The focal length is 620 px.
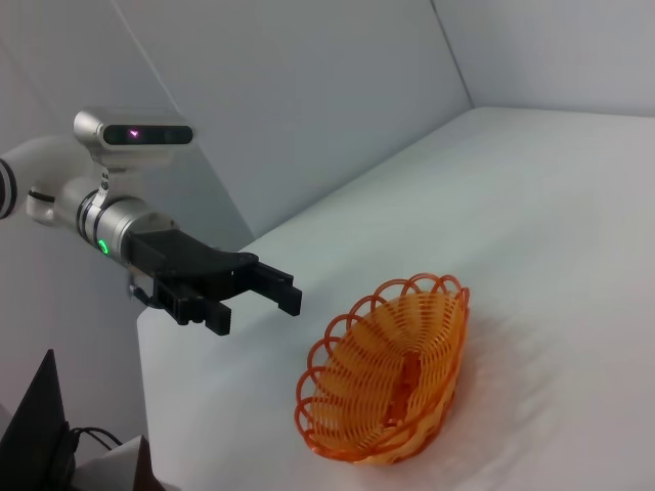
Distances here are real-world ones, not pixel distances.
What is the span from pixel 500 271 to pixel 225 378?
10.77 inches

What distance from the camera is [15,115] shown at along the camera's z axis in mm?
1103

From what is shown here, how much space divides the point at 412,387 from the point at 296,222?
1.525 feet

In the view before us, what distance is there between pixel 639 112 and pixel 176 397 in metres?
0.552

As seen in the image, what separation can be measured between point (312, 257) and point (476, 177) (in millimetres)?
213

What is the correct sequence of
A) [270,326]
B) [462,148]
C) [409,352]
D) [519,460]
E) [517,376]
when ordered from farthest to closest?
[462,148]
[270,326]
[409,352]
[517,376]
[519,460]

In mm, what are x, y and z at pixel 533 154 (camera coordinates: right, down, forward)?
(221, -102, 692)

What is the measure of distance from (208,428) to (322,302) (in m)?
0.169

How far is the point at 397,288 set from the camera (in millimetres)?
578

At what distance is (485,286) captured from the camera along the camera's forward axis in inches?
20.29

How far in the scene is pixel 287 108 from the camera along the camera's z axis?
850mm

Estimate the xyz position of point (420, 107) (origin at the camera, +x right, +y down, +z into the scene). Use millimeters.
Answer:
(127, -206, 917)

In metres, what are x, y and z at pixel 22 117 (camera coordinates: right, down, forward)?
(-0.552, -0.230, 1.107)

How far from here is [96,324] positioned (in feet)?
4.168

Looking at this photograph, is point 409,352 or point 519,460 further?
point 409,352

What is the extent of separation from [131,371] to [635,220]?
1107 mm

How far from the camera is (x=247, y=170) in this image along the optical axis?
868mm

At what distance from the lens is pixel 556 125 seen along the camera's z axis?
2.401 ft

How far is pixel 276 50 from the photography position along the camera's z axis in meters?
0.820

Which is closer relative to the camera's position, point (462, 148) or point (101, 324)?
point (462, 148)

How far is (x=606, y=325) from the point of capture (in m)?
0.411

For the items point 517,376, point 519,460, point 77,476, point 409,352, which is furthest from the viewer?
point 77,476

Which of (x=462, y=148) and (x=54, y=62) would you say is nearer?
(x=462, y=148)
